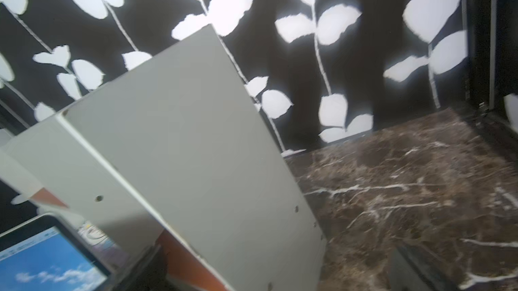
**in gripper frame, up/down to the laptop near (x=27, y=276)? I need it in millimetres. Just the number. Count down as positive.**
+123

**gripper pushed 40 mm where it points... still short of the laptop near (x=27, y=276)? True or false?**
True

**can u tell if the laptop near (x=27, y=276) is left or right of gripper**
left

